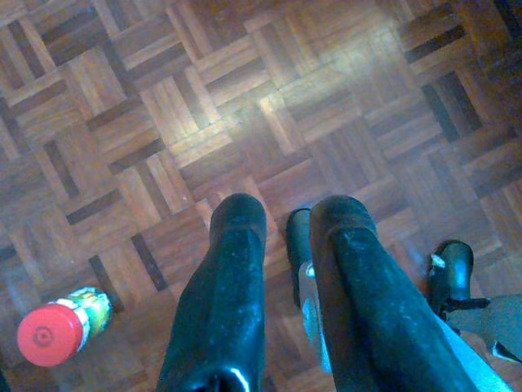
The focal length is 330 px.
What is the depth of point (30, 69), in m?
0.688
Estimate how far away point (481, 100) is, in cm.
65.4
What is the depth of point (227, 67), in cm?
66.7
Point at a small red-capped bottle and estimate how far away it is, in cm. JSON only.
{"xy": [57, 329], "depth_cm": 55.2}
